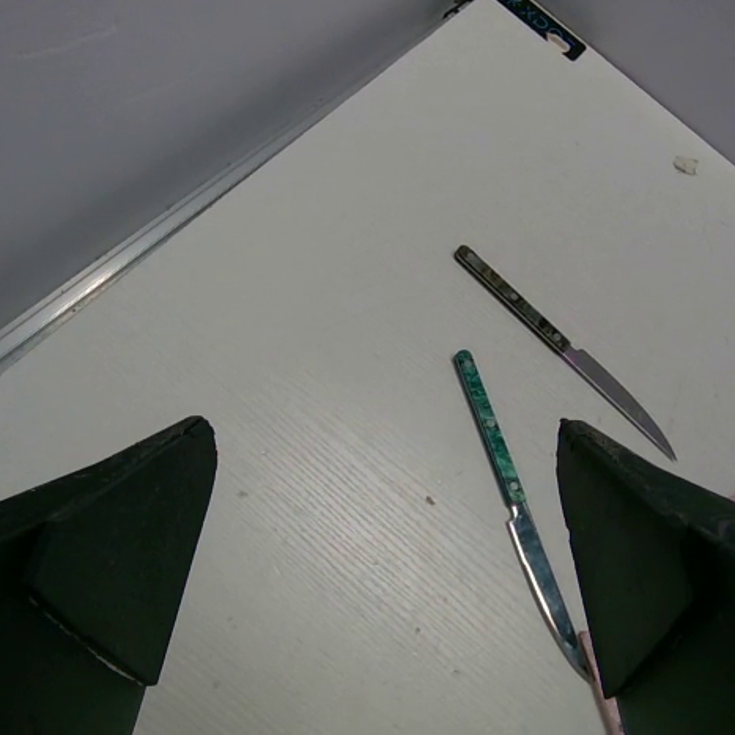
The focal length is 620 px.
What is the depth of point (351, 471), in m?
0.404
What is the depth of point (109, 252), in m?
0.445
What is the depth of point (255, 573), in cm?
36.6
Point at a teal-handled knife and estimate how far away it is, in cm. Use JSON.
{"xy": [504, 468], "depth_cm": 42.8}
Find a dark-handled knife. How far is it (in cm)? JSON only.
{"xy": [559, 342], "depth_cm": 48.3}
